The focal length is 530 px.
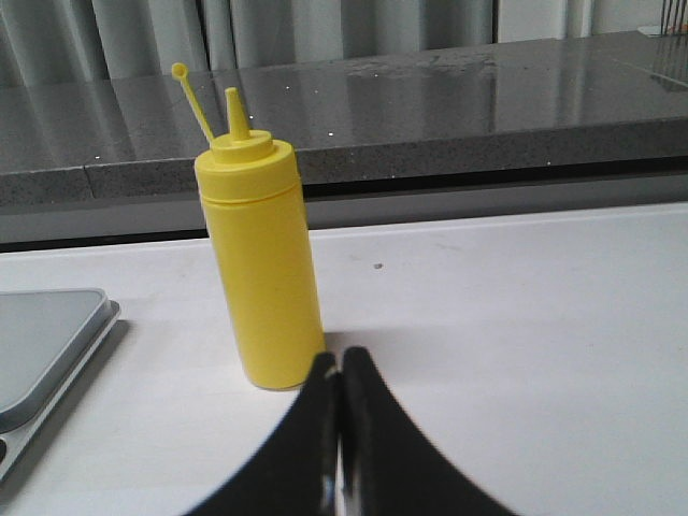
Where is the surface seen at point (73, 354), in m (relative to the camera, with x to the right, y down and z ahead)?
(-0.197, 0.080, 0.394)

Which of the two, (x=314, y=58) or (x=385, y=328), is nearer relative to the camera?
(x=385, y=328)

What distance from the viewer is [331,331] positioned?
1.408 ft

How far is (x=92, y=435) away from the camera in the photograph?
35.3cm

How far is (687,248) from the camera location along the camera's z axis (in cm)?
48.7

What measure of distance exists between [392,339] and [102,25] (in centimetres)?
100.0

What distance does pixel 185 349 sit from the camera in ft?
1.402

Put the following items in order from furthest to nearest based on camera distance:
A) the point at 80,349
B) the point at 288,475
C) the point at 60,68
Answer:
the point at 60,68 → the point at 80,349 → the point at 288,475

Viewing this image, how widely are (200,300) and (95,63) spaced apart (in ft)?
2.845

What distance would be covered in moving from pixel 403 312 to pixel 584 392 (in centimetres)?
14.9

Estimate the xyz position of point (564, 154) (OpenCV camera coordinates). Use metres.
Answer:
(0.231, -0.094, 0.549)

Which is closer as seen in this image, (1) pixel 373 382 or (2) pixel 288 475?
(2) pixel 288 475

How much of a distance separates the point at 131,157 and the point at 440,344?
395 mm

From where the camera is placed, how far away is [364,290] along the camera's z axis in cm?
48.0

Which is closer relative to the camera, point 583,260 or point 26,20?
point 583,260

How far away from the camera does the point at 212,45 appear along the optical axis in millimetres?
1099

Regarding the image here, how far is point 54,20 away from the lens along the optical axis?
1.114 m

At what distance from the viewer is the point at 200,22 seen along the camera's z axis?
109.7cm

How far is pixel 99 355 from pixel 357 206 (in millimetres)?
300

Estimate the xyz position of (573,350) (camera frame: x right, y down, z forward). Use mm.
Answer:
(166, 75, 380)

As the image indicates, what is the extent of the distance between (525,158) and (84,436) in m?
0.466

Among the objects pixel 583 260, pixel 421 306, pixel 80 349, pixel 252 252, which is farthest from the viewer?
pixel 583 260

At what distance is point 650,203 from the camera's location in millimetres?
574
